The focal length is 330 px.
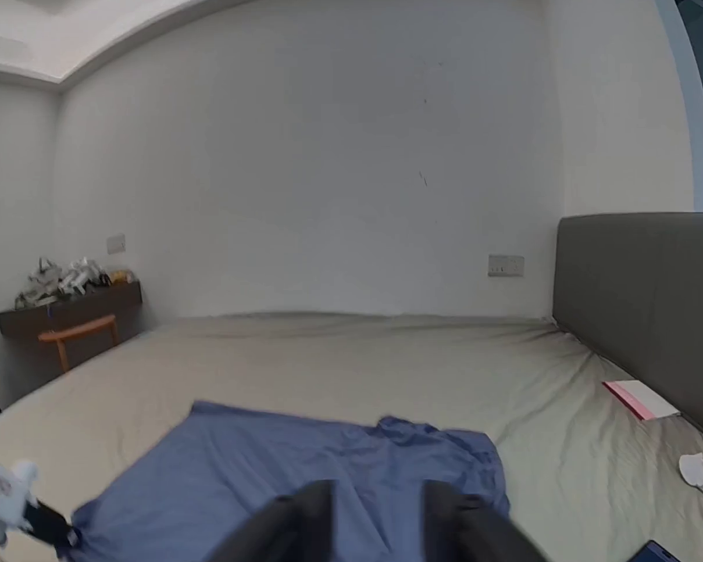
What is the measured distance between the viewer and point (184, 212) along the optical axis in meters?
1.630

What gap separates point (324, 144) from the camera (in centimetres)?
148.5

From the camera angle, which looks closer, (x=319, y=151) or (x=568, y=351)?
(x=568, y=351)

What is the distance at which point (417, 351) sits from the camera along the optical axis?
1043mm

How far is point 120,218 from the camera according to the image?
5.570ft

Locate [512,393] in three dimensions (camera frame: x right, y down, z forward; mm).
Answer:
(399, 268, 715)

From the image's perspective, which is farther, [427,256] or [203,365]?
[427,256]

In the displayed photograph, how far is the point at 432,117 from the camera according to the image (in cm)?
139.7

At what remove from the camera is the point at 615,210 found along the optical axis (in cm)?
92.9

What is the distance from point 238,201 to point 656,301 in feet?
5.652

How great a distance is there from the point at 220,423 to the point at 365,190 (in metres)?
1.161

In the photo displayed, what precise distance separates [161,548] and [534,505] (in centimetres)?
55.0

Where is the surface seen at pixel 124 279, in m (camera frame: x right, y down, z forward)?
(-1.319, -0.067, 1.651)

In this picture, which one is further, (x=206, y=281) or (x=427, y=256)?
(x=206, y=281)

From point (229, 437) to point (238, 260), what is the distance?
3.799 feet

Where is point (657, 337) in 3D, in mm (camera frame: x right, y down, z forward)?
(826, 107, 627)

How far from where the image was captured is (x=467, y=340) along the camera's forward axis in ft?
3.718

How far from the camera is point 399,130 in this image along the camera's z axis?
1.427 meters

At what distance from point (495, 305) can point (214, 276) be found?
4.640 feet

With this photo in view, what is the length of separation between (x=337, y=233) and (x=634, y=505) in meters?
1.443

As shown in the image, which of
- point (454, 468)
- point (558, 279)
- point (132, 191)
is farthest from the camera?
point (132, 191)

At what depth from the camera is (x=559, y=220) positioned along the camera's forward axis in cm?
134.4

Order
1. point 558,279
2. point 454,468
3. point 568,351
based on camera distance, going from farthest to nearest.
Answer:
point 558,279 → point 568,351 → point 454,468
